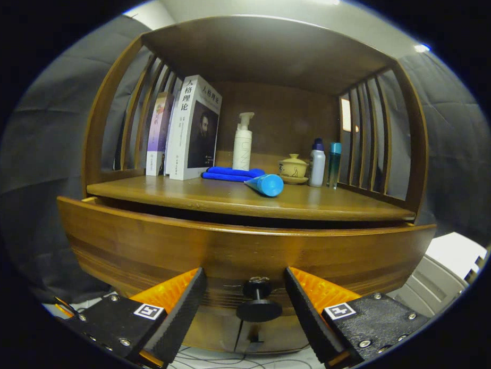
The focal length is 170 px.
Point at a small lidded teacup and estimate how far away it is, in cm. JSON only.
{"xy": [293, 167], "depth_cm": 39.4}
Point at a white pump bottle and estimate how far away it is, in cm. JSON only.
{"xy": [243, 141], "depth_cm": 40.0}
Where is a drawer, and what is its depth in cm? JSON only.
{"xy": [240, 253], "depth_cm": 13.5}
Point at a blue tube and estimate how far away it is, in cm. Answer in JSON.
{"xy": [267, 184], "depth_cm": 23.0}
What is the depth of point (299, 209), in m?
0.188
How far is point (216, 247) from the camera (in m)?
0.135
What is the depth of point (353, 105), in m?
0.367
